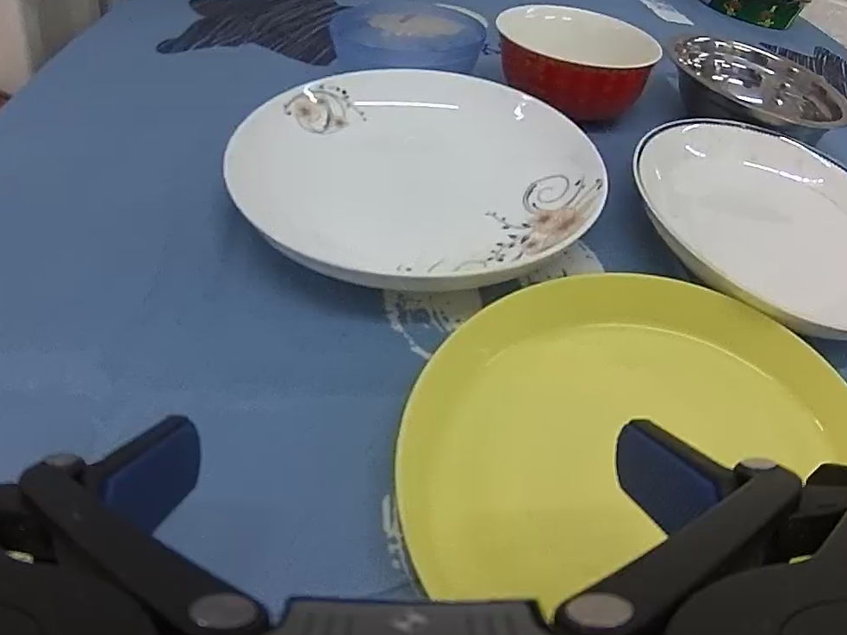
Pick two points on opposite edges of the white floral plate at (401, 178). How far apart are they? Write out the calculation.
Actual size ≈ 17.3 cm
Opposite edges: (224, 170), (607, 190)
Apparent size = √((607 - 224)² + (190 - 170)²) = 384 px
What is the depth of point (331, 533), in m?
0.185
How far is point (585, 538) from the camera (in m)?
0.186
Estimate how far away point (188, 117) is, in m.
0.377
